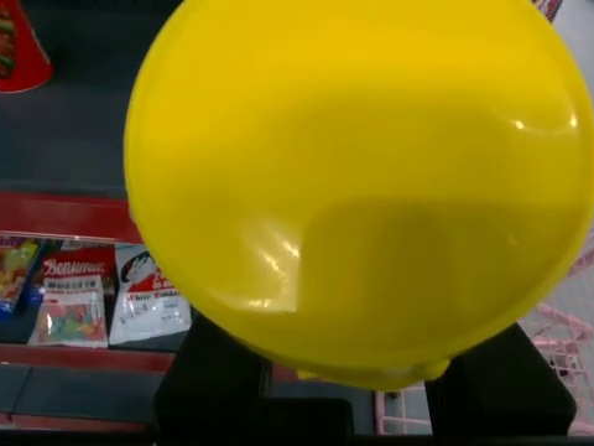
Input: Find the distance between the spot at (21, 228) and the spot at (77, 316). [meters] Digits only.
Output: 0.395
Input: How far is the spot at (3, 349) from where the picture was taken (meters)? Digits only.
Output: 0.693
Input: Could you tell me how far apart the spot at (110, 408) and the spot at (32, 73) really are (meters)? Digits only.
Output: 0.865
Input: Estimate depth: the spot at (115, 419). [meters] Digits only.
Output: 0.994
